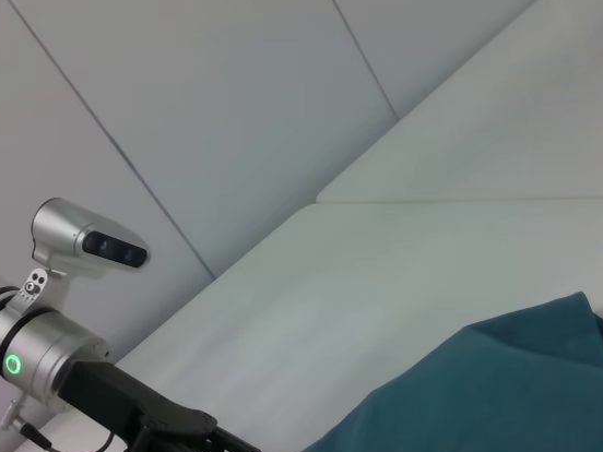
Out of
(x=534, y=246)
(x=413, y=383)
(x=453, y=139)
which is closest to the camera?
(x=413, y=383)

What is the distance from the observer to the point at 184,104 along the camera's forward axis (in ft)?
3.008

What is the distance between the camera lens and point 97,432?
0.722 m

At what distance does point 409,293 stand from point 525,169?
187 millimetres

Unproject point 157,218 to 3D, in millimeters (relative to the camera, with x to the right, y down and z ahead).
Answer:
(-199, -10, 918)

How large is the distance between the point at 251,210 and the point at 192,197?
0.300 ft

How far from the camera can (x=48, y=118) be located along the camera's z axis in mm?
842

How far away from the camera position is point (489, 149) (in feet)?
2.471

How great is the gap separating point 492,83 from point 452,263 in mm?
451

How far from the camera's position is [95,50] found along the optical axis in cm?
85.9

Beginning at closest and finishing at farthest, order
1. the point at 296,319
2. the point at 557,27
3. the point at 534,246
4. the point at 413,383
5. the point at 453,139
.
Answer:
1. the point at 413,383
2. the point at 534,246
3. the point at 296,319
4. the point at 453,139
5. the point at 557,27

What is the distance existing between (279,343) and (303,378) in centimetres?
8.5

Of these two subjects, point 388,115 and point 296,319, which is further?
point 388,115

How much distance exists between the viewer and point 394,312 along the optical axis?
1.875 ft

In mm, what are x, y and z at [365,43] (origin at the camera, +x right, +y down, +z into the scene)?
(99, -282, 1034)

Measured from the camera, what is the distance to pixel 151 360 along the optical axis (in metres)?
0.801

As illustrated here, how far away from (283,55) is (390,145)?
20.4 centimetres

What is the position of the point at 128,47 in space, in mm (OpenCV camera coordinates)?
(-225, -232, 876)

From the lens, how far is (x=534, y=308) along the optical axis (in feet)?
1.453

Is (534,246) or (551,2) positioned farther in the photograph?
(551,2)

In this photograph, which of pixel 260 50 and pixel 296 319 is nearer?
pixel 296 319

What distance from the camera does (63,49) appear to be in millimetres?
842

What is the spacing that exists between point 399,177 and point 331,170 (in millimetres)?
203
